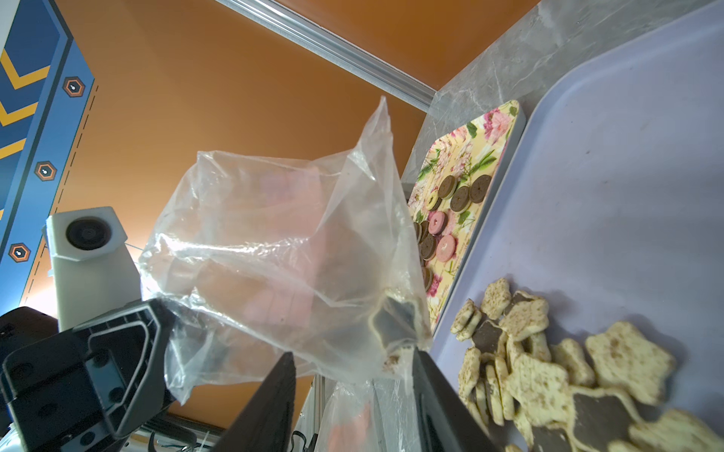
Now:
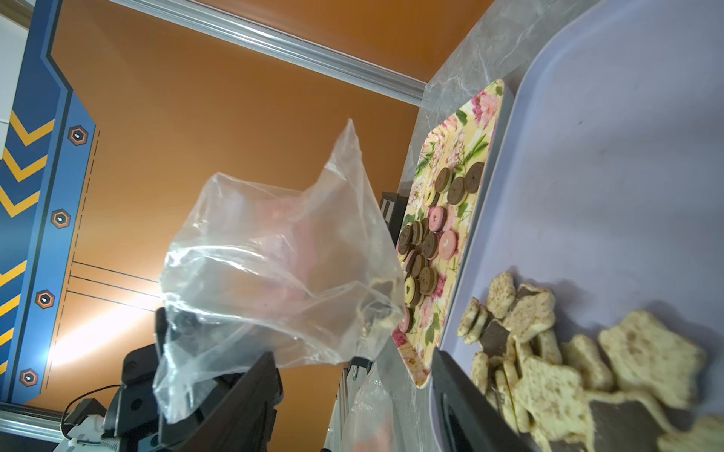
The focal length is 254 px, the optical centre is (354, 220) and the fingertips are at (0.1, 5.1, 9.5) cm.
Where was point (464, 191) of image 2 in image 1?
[468, 200]
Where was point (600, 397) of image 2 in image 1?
[583, 391]
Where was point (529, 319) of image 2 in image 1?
[524, 321]
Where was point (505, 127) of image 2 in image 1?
[515, 146]
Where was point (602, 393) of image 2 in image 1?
[585, 388]
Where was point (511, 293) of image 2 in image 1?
[507, 297]
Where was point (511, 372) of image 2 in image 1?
[502, 367]
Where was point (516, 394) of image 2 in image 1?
[507, 385]
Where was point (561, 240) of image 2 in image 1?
[559, 255]
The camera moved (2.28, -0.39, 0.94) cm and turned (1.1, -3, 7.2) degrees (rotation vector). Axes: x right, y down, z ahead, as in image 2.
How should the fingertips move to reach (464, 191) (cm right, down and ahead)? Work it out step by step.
Same point in image 1: (468, 200)
Lens distortion: small
With the camera's turn undone = (468, 200) rotated by (-1.1, 3, -7.2) degrees = (481, 189)
Disparity in x = 481 − 464 = 17 px
Pixels from centre = 481 − 354 = 127 px
Depth = (focal length × move right − pixels from centre × move ahead) / disparity = (254 × 2.28 − 127 × 0.94) / 17 = (579.12 − 119.38) / 17 = 459.74 / 17 = 27.0 cm
Right of the camera ≈ 11.8 cm
Down from the camera ≈ -2.9 cm
From the fingertips = (right, down, depth) − fingertips = (11.8, -2.9, 27.0) − (0.1, 5.1, 9.5) = (11.7, -8.0, 17.5) cm
Between the fingers? no
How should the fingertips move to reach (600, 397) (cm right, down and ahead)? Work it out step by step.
Same point in image 1: (583, 391)
Lens distortion: small
With the camera's turn undone = (583, 391) rotated by (-1.1, 3, -7.2) degrees = (633, 375)
Disparity in x = 633 − 600 = 33 px
Pixels from centre = 633 − 354 = 279 px
Depth = (focal length × move right − pixels from centre × move ahead) / disparity = (254 × 2.28 − 279 × 0.94) / 33 = (579.12 − 262.26) / 33 = 316.86 / 33 = 9.6 cm
Right of the camera ≈ 9.4 cm
Down from the camera ≈ 6.3 cm
From the fingertips = (right, down, depth) − fingertips = (9.4, 6.3, 9.6) − (0.1, 5.1, 9.5) = (9.3, 1.2, 0.1) cm
Between the fingers? no
